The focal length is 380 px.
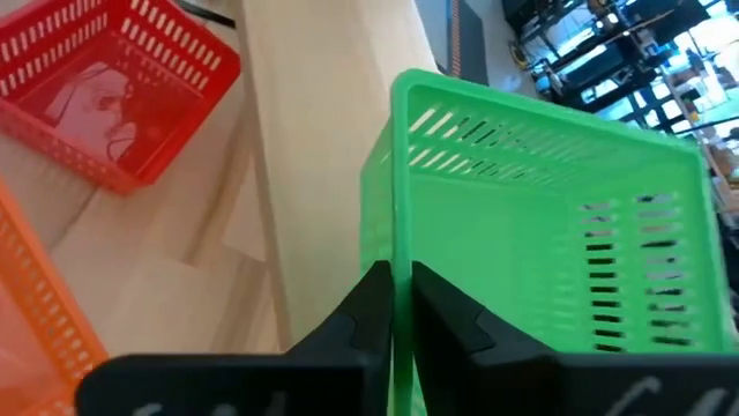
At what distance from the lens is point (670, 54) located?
11.325 feet

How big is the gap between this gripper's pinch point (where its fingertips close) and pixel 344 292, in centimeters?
7.7

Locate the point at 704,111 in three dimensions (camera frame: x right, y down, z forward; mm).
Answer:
(2963, -874, 3265)

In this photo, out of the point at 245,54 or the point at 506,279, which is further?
the point at 245,54

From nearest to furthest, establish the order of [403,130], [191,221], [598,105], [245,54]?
[403,130] → [245,54] → [191,221] → [598,105]

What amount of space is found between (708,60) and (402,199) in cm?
458.3

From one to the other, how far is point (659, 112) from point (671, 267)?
175.42 inches

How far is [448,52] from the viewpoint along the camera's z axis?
289.2 centimetres

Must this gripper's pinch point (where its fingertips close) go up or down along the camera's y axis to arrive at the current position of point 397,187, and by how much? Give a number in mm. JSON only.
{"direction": "up", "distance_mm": 24}

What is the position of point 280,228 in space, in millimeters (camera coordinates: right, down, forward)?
(-41, 8, 173)

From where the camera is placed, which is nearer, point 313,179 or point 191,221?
point 313,179

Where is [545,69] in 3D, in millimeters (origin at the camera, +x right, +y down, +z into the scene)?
(1959, -1560, 4119)

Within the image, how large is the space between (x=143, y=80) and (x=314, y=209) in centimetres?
23.2

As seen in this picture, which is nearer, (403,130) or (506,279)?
(403,130)

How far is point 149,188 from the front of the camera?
0.284 m

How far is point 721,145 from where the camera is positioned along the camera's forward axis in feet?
9.484

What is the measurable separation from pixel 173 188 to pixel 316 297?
192 millimetres

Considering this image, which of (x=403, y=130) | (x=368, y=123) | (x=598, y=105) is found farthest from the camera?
(x=598, y=105)

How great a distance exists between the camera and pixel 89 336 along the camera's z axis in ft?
0.607

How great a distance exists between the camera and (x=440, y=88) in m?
0.111

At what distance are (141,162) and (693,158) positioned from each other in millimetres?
336

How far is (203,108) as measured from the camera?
1.033 ft

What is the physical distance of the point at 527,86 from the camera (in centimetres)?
395.1

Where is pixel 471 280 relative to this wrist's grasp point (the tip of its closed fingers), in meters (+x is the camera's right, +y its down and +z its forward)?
(0.035, 0.013, 0.058)

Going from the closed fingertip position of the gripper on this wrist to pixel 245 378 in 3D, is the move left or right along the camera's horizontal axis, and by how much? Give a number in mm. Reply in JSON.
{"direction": "left", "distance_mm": 22}

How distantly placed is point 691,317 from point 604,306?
3.2 centimetres

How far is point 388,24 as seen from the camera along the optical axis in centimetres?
31.3
